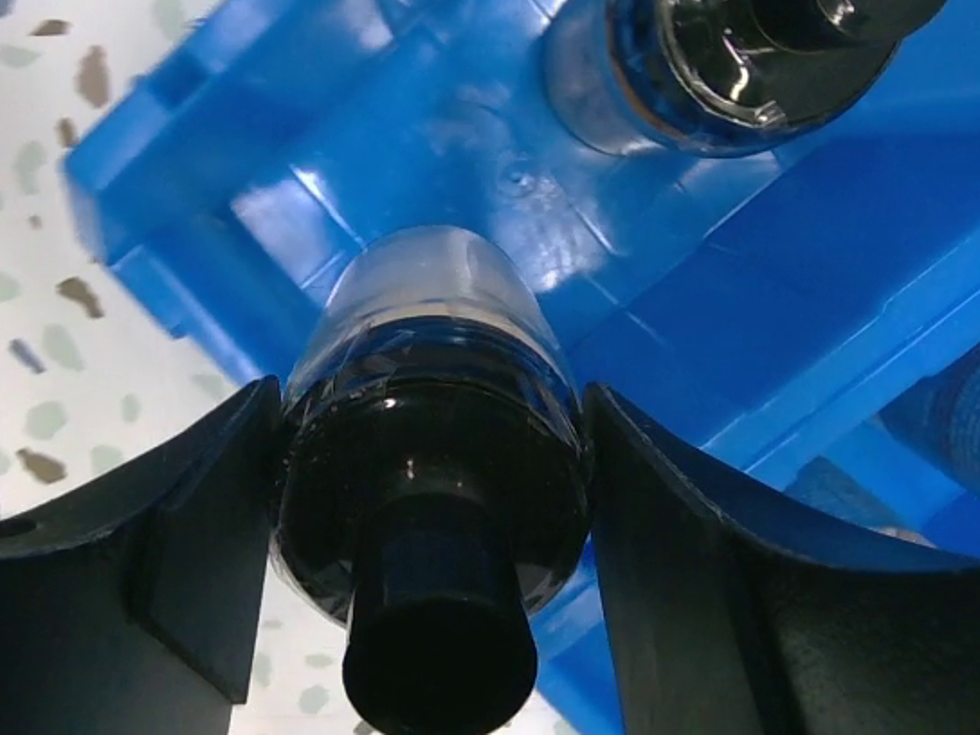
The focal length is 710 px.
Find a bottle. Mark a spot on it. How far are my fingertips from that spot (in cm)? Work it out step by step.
Where the fingertips would meet: pixel (432, 399), depth ~ 14.9 cm
Bottle: pixel (438, 463), depth ~ 10.8 cm
Forward = object depth - fingertip depth = 10.8 - 14.9 = -4.1 cm
Right of the fingertips ~ 0.1 cm
Down from the fingertips ~ 0.5 cm
Total distance = sqrt(forward**2 + right**2 + down**2) = sqrt((-4.1)**2 + 0.1**2 + 0.5**2) = 4.1 cm
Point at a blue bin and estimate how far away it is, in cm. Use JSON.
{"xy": [762, 294], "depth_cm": 19.7}
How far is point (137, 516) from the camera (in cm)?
8.0
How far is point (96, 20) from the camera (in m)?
0.25
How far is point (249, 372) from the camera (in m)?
0.22
